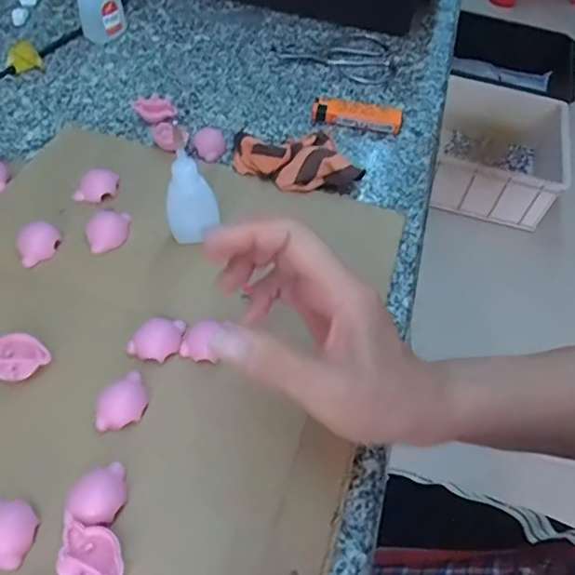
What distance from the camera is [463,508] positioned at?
446 mm

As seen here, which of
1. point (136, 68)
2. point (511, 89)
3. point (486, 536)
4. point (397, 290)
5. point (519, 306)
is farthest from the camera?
point (519, 306)

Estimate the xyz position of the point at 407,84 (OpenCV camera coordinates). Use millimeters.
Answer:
(115, -195, 521)

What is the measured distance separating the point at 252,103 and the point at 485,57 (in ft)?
4.645

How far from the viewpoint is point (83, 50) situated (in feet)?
1.697

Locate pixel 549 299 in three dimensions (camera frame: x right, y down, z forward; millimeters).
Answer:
(745, 33, 1543)

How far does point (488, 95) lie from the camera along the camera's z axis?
142.7 cm

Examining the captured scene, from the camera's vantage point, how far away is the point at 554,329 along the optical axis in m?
1.601

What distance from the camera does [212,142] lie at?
454 millimetres

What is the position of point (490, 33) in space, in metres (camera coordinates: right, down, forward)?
(0.585, -0.733, 1.563)

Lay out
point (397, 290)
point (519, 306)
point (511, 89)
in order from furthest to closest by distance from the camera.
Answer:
point (519, 306), point (511, 89), point (397, 290)

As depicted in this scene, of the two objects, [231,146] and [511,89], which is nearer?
[231,146]

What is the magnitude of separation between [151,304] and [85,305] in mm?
43

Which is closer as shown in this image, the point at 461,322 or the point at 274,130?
the point at 274,130

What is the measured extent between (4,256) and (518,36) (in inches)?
63.14

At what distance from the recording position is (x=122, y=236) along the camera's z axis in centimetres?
38.3

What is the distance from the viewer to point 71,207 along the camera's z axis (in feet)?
1.292

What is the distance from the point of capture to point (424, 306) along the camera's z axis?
160.6 centimetres

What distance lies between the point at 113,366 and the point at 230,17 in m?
0.406

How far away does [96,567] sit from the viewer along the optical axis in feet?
0.854

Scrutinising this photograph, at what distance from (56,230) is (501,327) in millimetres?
1481

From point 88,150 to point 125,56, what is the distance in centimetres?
13.6

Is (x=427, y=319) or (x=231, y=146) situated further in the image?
(x=427, y=319)
